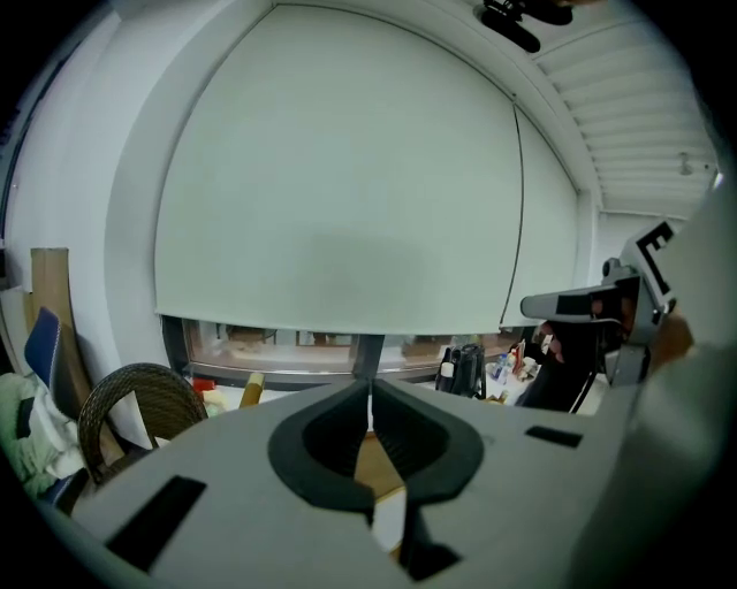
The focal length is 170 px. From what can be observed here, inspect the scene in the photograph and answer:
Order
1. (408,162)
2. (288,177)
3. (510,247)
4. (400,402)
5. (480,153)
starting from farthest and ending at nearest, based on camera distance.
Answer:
(510,247) > (480,153) > (408,162) > (288,177) > (400,402)

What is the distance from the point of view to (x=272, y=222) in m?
0.492

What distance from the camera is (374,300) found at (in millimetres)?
654

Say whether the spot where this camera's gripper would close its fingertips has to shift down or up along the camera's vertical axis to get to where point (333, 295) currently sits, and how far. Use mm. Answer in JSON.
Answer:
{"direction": "up", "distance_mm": 52}

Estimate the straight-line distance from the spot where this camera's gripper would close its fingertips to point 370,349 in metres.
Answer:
0.661

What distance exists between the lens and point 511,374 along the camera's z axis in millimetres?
1083

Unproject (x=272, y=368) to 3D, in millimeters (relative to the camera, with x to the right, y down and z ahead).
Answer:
(-491, 382, 793)

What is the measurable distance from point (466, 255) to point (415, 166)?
461 millimetres

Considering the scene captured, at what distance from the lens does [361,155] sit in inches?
20.58

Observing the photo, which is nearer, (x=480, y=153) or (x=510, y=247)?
(x=480, y=153)

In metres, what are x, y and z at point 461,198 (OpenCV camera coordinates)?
(0.424, -0.439, 0.679)

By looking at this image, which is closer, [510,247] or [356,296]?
[356,296]

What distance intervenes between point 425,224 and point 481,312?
23.38 inches

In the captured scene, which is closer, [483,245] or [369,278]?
[369,278]

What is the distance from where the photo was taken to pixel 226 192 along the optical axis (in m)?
0.421

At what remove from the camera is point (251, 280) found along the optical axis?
50.8cm

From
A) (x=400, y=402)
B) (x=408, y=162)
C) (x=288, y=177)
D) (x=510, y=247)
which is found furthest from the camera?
(x=510, y=247)

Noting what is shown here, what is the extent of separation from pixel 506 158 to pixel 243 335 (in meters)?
1.959

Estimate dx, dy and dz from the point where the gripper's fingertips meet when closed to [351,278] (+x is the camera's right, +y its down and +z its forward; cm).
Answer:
(-6.5, -10.9, 50.0)

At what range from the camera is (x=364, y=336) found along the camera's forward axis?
77.1 cm

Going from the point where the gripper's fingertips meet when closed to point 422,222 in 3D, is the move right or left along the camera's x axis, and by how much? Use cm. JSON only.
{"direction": "right", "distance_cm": 20.7}

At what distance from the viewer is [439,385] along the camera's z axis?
86.9 cm

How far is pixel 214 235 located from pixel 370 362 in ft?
2.562

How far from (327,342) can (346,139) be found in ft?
3.266

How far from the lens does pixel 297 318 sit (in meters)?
0.580

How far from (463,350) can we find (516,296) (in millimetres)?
587

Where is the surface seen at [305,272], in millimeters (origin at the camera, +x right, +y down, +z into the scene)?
(-206, -75, 557)
